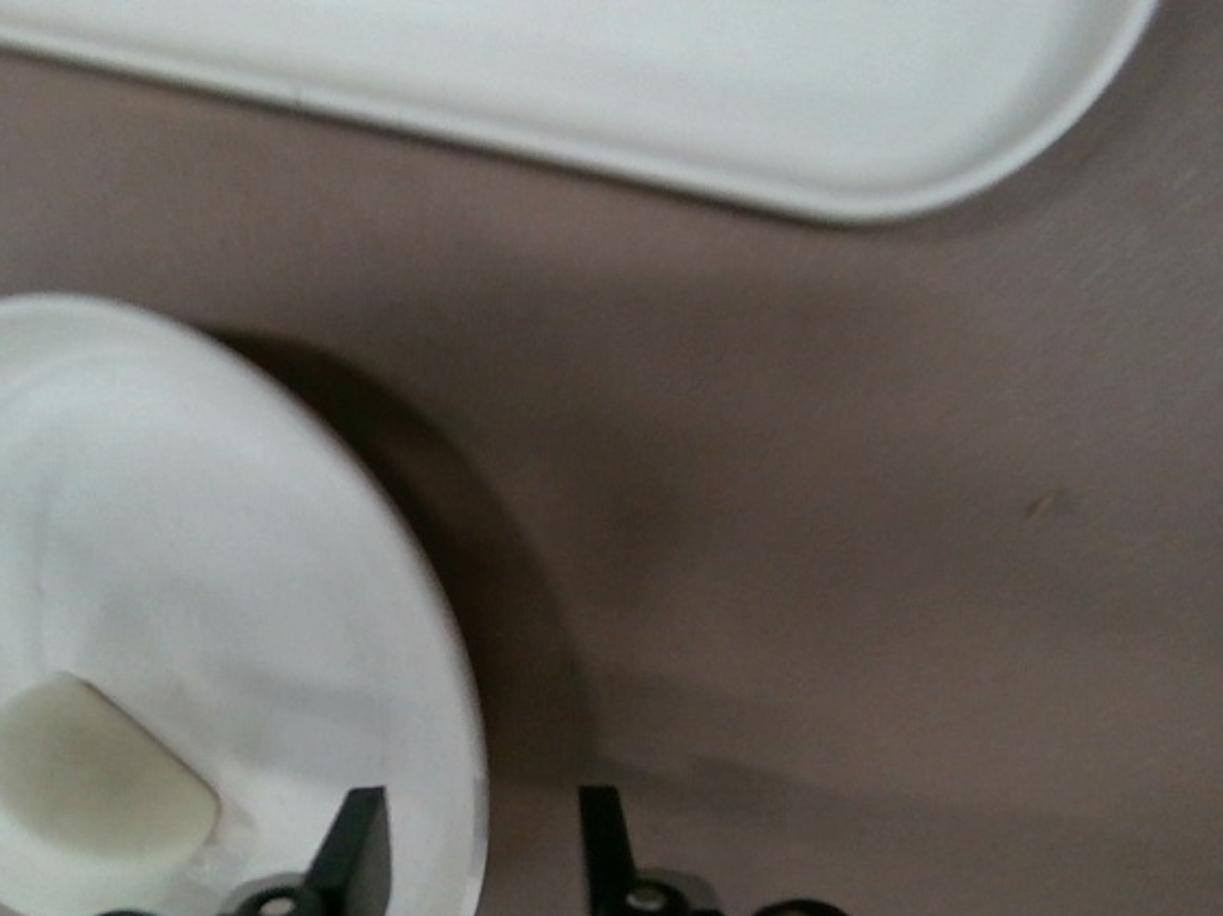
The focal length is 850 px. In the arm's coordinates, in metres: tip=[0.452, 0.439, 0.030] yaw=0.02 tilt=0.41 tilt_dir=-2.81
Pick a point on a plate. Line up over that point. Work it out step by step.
Plate: pixel (79, 490)
Spot straight below the gripper: (539, 758)
Error right in the picture ≈ -0.121 m
Error up in the picture ≈ 0.056 m
Picture right, in the arm's axes = (cos(yaw), sin(yaw)) = (cos(0.02), sin(0.02)) = (1.000, 0.020)
Picture up, in the arm's axes = (-sin(yaw), cos(yaw)) = (-0.020, 1.000)
Move = error right × picture right + error up × picture up = -0.121 × (1.000, 0.020) + 0.056 × (-0.020, 1.000) = (-0.122, 0.054) m
Goal = tip + move = (0.452, 0.439) + (-0.122, 0.054) = (0.330, 0.493) m
Length of the move = √((-0.122)² + 0.054²) = 0.133 m
Lined up before moving (within 0.02 m)? 0.133 ≥ 0.02, so no
